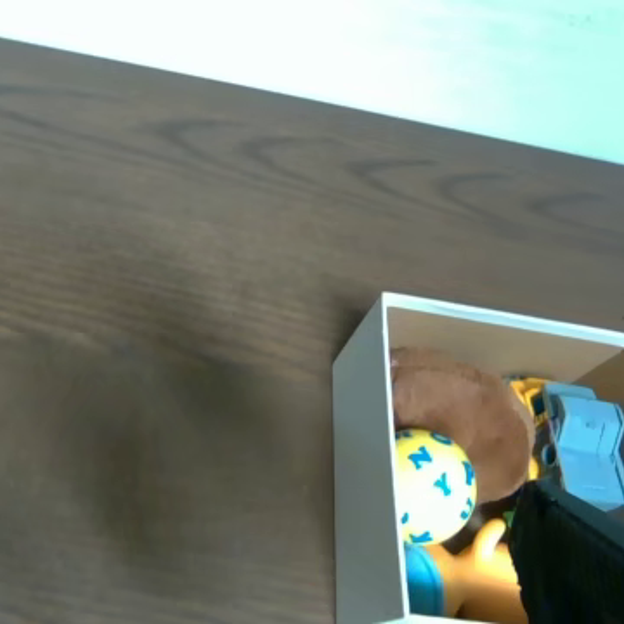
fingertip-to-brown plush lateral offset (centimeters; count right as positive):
13
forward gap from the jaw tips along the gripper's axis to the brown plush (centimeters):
22
